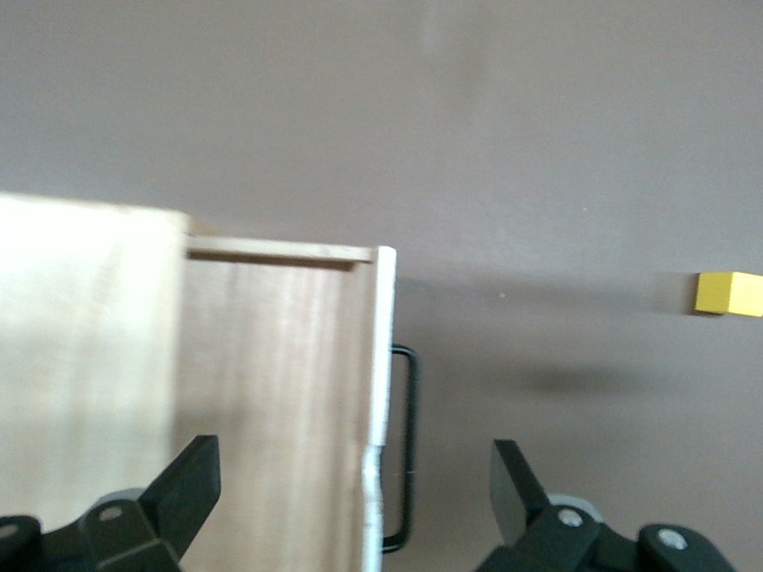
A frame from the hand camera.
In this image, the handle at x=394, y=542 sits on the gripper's right.
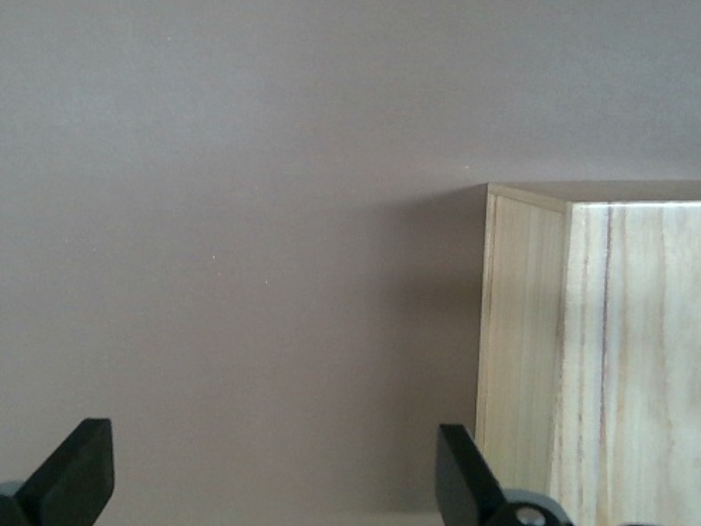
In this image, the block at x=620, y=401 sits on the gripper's right.
